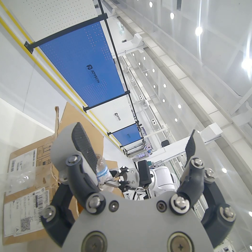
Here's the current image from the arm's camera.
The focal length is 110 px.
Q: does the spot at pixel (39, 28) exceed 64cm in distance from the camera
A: yes
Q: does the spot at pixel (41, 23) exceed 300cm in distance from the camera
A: no
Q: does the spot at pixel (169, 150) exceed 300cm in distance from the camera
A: yes
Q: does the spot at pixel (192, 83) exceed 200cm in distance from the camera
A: yes
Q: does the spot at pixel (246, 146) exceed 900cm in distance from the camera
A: no
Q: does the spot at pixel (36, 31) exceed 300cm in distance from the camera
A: no
